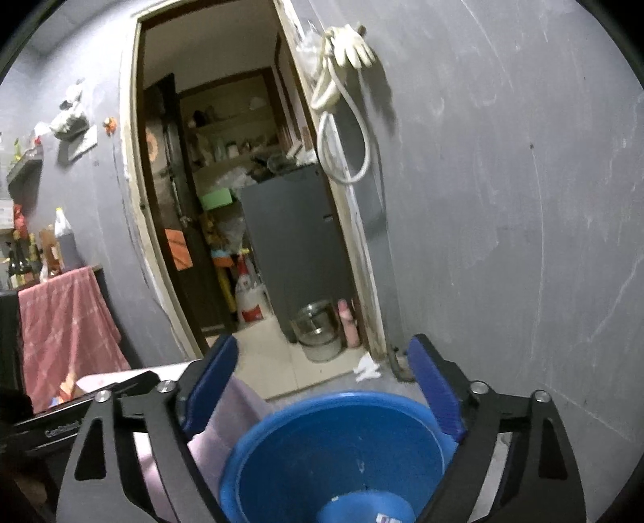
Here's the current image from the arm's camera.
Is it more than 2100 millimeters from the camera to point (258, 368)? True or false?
False.
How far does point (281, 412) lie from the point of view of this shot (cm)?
Looks like 32 centimeters.
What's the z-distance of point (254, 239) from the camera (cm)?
Roughly 114 centimeters.
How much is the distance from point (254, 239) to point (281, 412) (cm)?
Just about 92 centimeters.
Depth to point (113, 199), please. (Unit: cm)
I'd say 63 centimeters.
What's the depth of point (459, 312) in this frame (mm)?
The depth is 575 millimeters.
